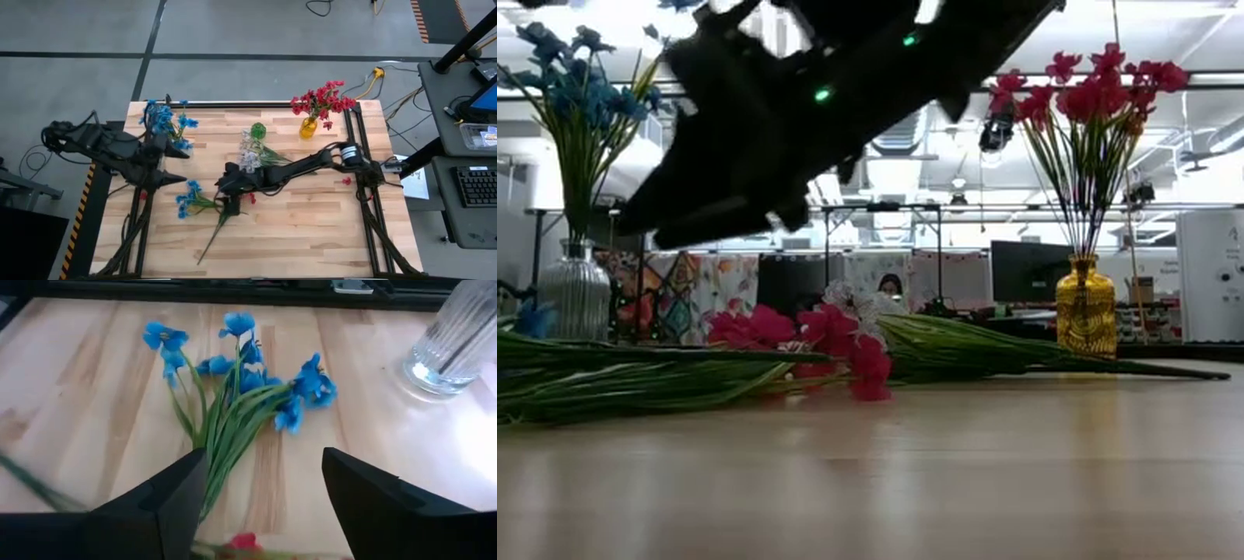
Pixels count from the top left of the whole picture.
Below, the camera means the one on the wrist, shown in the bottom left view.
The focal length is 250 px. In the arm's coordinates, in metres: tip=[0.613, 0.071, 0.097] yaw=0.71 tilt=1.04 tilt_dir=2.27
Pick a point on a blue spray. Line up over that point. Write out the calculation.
Blue spray: at (242, 381)
Spot straight below the gripper: (260, 522)
Offset right in the picture: about -0.016 m
Offset up in the picture: about 0.117 m
Picture right, in the arm's axes = (cos(yaw), sin(yaw)) = (cos(0.71), sin(0.71)) = (0.758, 0.652)
Picture up, in the arm's axes = (-sin(yaw), cos(yaw)) = (-0.652, 0.758)
Move = offset right * picture right + offset up * picture up = -0.016 * (0.758, 0.652) + 0.117 * (-0.652, 0.758) = (-0.088, 0.078) m
Target = tip + move = (0.613, 0.071) + (-0.088, 0.078) = (0.525, 0.149) m
Length of the move = sqrt((-0.088)^2 + 0.078^2) = 0.118 m
Lined up to begin with (within 0.02 m)? 0.118 >= 0.02, so no
